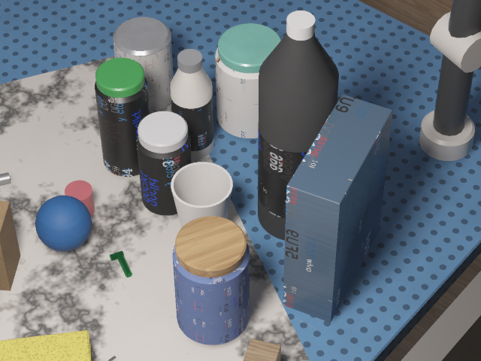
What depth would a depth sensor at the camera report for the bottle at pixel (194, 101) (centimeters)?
159
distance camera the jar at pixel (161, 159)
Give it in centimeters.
152
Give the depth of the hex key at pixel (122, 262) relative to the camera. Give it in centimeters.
155
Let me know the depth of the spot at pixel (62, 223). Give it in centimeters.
152
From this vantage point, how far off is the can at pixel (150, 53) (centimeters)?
165
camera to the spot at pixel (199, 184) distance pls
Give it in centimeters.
157
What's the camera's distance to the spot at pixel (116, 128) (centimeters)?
158
